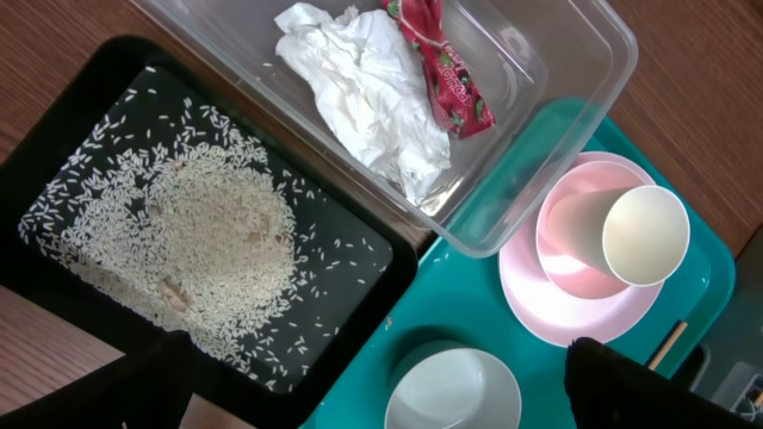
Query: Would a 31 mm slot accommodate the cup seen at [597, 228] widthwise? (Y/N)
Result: N
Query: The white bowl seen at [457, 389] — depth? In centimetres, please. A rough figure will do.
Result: 36 cm
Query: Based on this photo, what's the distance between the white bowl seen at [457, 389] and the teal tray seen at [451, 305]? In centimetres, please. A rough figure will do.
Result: 8 cm
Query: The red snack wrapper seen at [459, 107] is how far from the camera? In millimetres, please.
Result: 288 mm
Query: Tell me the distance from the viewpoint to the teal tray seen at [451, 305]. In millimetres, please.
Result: 360 mm
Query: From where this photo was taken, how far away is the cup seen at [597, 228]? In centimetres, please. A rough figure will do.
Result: 28 cm
